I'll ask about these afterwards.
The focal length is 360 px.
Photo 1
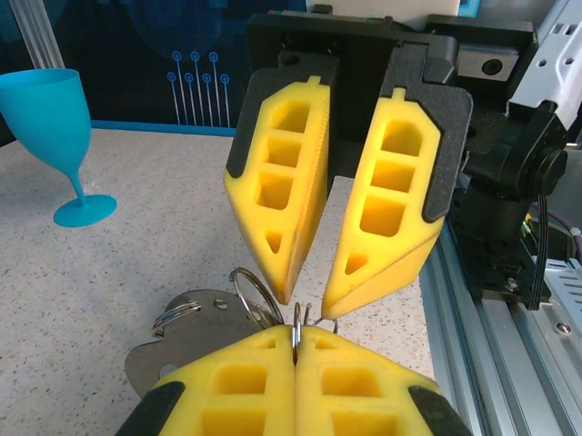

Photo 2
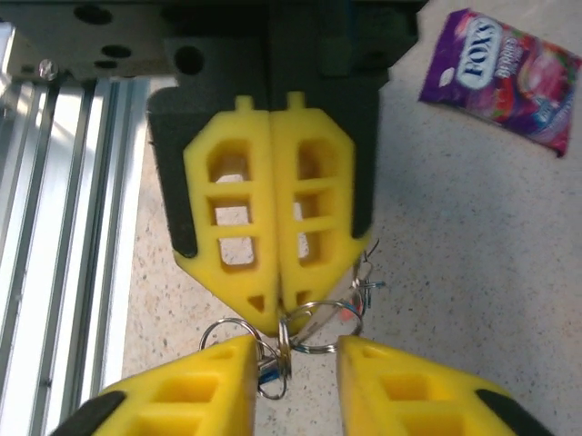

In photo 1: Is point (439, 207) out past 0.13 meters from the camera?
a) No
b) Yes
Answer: a
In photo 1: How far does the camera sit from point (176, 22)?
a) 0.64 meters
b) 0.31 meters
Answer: a
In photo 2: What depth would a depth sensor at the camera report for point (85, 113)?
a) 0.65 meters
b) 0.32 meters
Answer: b
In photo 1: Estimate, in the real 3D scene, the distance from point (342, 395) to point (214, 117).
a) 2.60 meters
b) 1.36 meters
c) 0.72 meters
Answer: c
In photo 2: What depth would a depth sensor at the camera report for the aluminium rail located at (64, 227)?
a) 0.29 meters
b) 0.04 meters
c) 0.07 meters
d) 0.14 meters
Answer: a
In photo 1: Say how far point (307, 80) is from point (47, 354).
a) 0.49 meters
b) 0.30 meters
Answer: b
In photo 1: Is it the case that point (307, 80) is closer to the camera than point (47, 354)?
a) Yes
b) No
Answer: a
